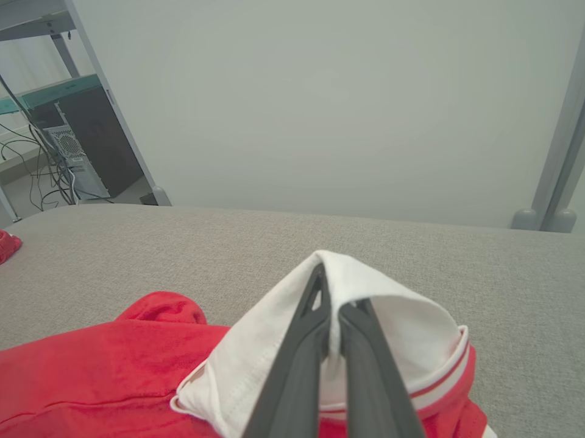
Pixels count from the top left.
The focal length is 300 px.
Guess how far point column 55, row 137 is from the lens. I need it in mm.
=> 1057
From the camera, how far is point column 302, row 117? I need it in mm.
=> 606
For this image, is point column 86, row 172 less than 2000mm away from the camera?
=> yep
